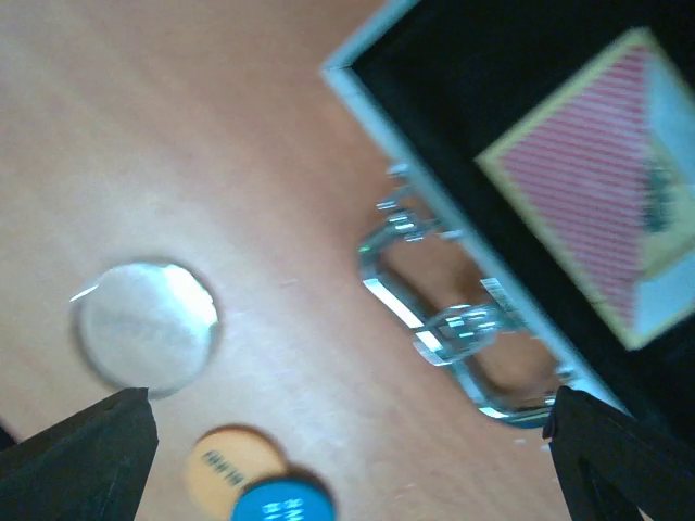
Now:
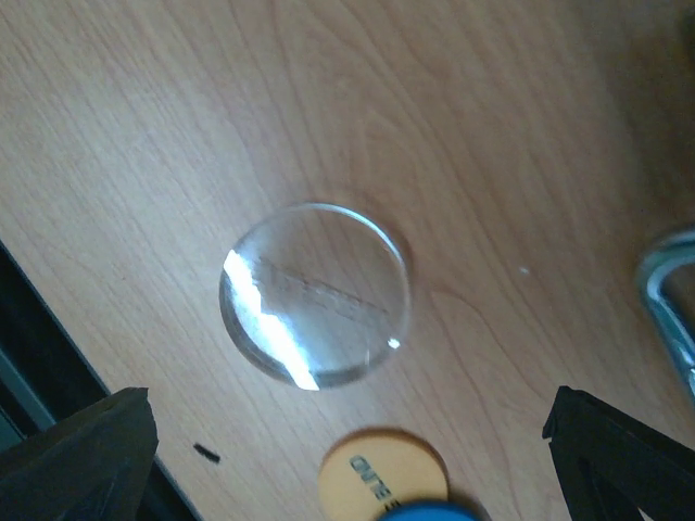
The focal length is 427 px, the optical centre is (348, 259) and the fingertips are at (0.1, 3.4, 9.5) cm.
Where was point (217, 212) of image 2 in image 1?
[61, 282]
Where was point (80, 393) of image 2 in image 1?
out of view
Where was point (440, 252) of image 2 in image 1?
[231, 282]
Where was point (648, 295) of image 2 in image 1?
[369, 278]
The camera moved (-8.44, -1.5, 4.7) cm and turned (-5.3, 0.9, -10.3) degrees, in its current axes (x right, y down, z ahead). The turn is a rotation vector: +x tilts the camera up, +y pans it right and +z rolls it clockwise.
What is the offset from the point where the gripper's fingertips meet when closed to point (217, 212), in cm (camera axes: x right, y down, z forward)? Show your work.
In image 1: (61, 282)
Lens distortion: small
Corrected for the turn = (61, 282) rotated by (5.3, -0.9, 10.3) degrees = (54, 190)
Disparity in x = 54 − 217 = -163 px
Pixels from centre = 54 − 348 = -294 px
Depth = (focal length × move right − pixels from centre × move ahead) / disparity = (427 × (-8.44) − (-294) × 4.7) / (-163) = (-3603.88 − (-1381.8)) / (-163) = -2222.08 / (-163) = 13.6 cm
Right of the camera = (x − centre x) × depth / focal length = (217 − 348) × 13.6 / 427 = -4.2 cm
Down from the camera = (y − centre y) × depth / focal length = (212 − 259) × 13.6 / 427 = -1.5 cm
Offset = (right, down, depth) − fingertips = (-4.2, -1.5, 13.6) − (0.1, 3.4, 9.5) = (-4.3, -4.9, 4.1) cm
Would closing now pinch that exact spot? no
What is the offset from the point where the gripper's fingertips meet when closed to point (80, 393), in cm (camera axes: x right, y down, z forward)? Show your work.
In image 1: out of view, so can't triangulate
Estimated depth ≈ 16.3 cm
Right of the camera ≈ -10.4 cm
Down from the camera ≈ 5.2 cm
Offset = (right, down, depth) − fingertips = (-10.4, 5.2, 16.3) − (0.1, 3.4, 9.5) = (-10.5, 1.8, 6.8) cm
Would closing now pinch that exact spot? no
